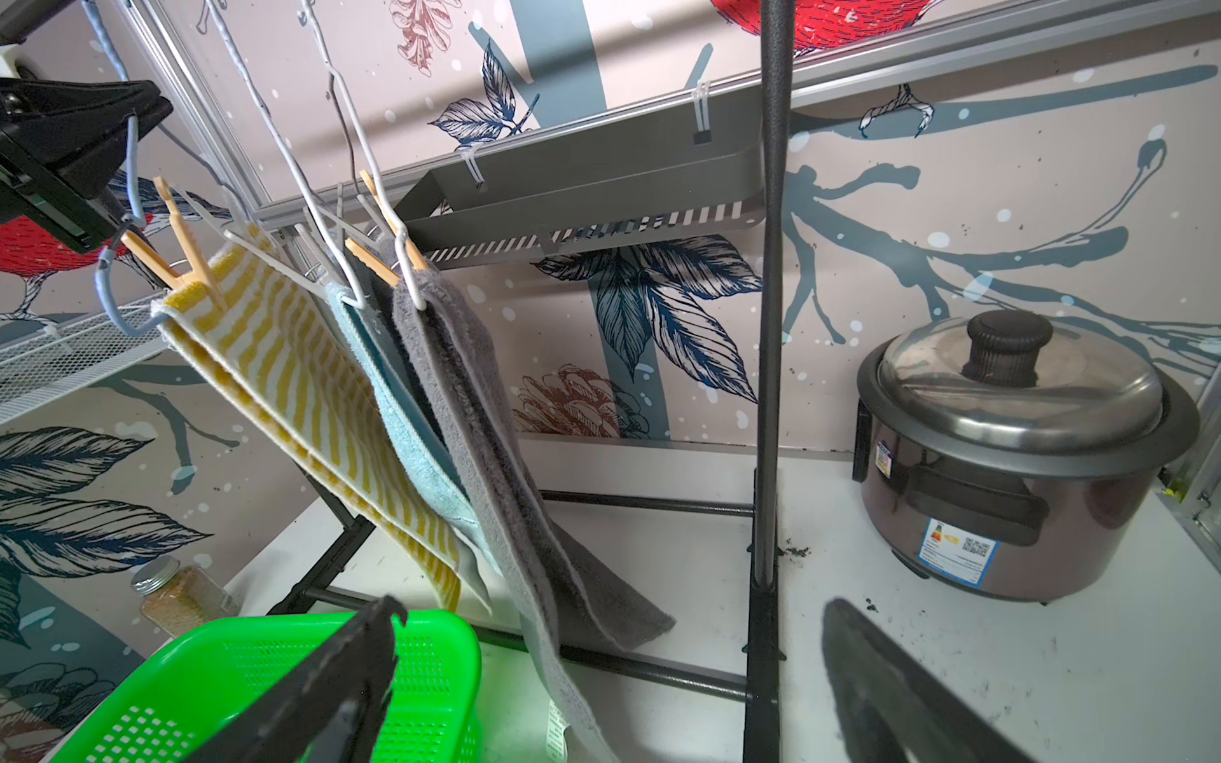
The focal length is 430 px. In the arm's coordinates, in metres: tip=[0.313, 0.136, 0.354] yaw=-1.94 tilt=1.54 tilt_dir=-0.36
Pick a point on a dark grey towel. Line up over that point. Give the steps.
Dark grey towel: at (544, 586)
Where the gripper would land: below the image
Gap right in the image ~ -0.070 m
Gap up in the image ~ 0.114 m
Image right, in the arm's axes = (cos(yaw), sin(yaw)) = (cos(-1.94), sin(-1.94)) = (-0.361, -0.933)
Image up, in the arm's axes = (-sin(yaw), cos(yaw)) = (0.933, -0.361)
Move = gap right * image right + gap up * image up = -0.070 * (-0.361, -0.933) + 0.114 * (0.933, -0.361) = (0.132, 0.024) m
Goal = tip + move = (0.313, 0.136) + (0.132, 0.024) = (0.445, 0.160) m
Length of the move = sqrt(0.132**2 + 0.024**2) = 0.134 m
Already lined up (within 0.02 m)? 0.134 >= 0.02, so no
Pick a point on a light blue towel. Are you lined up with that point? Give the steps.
Light blue towel: at (421, 451)
Where the gripper would land: below the image
Gap right in the image ~ -0.129 m
Gap up in the image ~ 0.151 m
Image right, in the arm's axes = (cos(yaw), sin(yaw)) = (cos(-1.94), sin(-1.94)) = (-0.361, -0.933)
Image up, in the arm's axes = (-sin(yaw), cos(yaw)) = (0.933, -0.361)
Move = gap right * image right + gap up * image up = -0.129 * (-0.361, -0.933) + 0.151 * (0.933, -0.361) = (0.187, 0.066) m
Goal = tip + move = (0.313, 0.136) + (0.187, 0.066) = (0.500, 0.202) m
Length of the move = sqrt(0.187**2 + 0.066**2) = 0.198 m
Lined up (within 0.02 m)? 0.198 >= 0.02, so no
